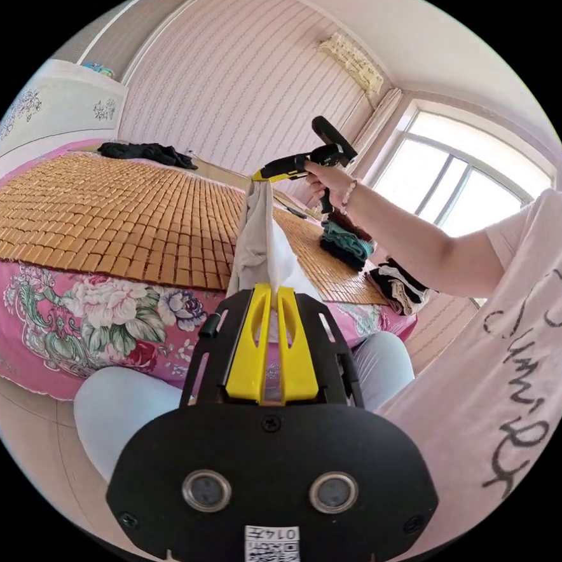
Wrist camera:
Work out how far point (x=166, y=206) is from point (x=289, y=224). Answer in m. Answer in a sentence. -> Taking depth into account, point (x=166, y=206) and point (x=289, y=224) are 0.62m apart.
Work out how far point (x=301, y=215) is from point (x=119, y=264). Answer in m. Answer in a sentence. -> Taking depth into account, point (x=301, y=215) and point (x=119, y=264) are 1.24m apart.
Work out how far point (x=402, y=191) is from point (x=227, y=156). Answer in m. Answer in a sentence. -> Taking depth into account, point (x=402, y=191) and point (x=227, y=156) are 2.21m apart.
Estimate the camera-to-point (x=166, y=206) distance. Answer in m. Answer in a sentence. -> Point (x=166, y=206) is at a depth of 0.41m.
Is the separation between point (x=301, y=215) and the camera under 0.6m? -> no
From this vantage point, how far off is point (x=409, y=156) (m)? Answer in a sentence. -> Point (x=409, y=156) appears at a camera distance of 1.71m.
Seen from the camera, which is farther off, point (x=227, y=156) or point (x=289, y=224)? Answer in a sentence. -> Between point (x=289, y=224) and point (x=227, y=156), the one that lies farther from the camera is point (x=227, y=156).
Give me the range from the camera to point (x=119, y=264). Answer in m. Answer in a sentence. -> The range from the camera to point (x=119, y=264) is 0.20m.
